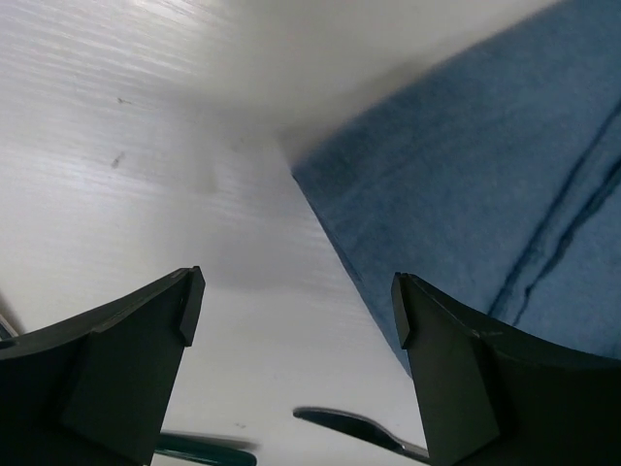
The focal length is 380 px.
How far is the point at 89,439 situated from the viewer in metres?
0.082

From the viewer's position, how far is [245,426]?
0.281m

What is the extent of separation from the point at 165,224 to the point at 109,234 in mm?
27

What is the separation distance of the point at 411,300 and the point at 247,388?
0.546 ft

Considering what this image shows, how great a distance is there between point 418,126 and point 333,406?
0.690ft

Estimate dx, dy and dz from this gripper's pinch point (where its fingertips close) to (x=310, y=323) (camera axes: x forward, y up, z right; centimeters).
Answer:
(7.5, -3.5, 0.6)

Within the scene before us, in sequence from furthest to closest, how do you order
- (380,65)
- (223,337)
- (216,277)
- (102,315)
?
(223,337), (216,277), (380,65), (102,315)

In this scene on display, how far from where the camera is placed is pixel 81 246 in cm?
18.0

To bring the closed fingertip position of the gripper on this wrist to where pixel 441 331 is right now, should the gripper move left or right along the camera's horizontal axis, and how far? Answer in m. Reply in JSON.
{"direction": "right", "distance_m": 0.041}

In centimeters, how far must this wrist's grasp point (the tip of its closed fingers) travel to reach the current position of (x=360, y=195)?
5.5

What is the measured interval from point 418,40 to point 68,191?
158 mm

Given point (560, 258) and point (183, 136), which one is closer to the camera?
point (183, 136)

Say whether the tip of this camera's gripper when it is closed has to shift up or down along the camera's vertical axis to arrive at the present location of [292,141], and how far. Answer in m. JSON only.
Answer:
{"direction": "up", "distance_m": 0.057}

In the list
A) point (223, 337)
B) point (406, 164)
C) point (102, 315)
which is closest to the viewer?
point (102, 315)

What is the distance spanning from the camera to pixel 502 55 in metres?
0.150

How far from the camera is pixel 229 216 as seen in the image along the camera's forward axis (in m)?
0.178

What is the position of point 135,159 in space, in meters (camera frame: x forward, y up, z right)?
(0.160, 0.032, -0.074)

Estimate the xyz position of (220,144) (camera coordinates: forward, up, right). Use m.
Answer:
(0.159, 0.039, -0.038)

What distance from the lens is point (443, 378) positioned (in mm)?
100

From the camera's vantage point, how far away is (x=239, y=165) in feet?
0.541

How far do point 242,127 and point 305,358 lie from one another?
153 millimetres

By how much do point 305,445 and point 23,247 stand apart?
24.6cm

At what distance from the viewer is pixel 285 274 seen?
0.660ft

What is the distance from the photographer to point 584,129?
173mm

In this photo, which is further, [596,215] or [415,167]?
[596,215]

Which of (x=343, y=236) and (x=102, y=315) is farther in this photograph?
(x=343, y=236)

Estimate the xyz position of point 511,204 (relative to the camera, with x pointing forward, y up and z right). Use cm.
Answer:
(19.2, 1.6, 10.2)
